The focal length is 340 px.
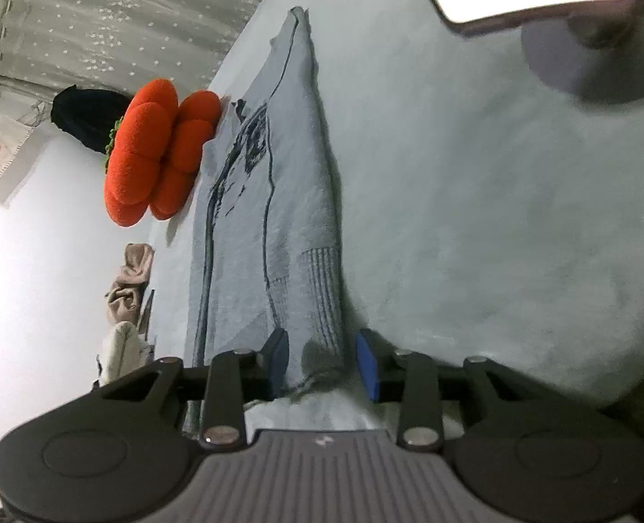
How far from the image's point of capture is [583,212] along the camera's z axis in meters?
0.079

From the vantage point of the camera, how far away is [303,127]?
0.242 metres

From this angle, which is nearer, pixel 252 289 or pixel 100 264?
pixel 252 289

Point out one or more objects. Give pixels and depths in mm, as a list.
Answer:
- star-dotted curtain [127, 13]: 1602 mm
- bright orange pumpkin cushion [159, 154]: 637 mm

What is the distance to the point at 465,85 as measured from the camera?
0.130m

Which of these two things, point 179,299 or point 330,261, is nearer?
point 330,261

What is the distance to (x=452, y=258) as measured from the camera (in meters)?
0.119

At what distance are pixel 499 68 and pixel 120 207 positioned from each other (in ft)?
2.418

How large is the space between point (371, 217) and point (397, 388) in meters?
0.092

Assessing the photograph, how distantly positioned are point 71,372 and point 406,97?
200.6 cm

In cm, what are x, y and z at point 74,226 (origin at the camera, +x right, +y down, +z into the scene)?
(-165.0, -22.5, 182.8)

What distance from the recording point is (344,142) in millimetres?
201

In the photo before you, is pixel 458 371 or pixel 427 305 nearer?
pixel 458 371

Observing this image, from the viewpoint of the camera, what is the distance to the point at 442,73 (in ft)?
0.469

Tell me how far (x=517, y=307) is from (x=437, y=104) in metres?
0.101

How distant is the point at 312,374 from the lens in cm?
14.2

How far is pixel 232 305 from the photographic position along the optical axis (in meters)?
0.273

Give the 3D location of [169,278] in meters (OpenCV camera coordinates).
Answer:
(-0.304, 0.035, 0.631)
